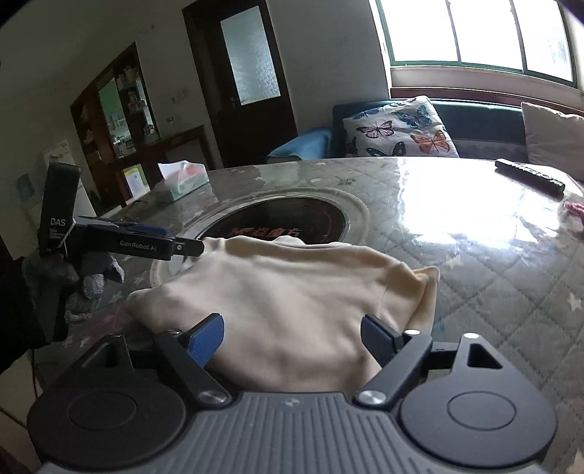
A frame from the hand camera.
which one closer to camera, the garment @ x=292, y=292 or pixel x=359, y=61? The garment @ x=292, y=292 is closest.
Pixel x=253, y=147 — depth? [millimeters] I'd estimate 2463 millimeters.
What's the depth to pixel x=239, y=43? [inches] 79.3 inches, roughly.
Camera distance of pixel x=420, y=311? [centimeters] 18.8 centimeters.
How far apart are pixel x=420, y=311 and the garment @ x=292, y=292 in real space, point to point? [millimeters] Approximately 105 millimeters.
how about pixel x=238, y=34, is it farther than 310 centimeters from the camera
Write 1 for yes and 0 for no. 0
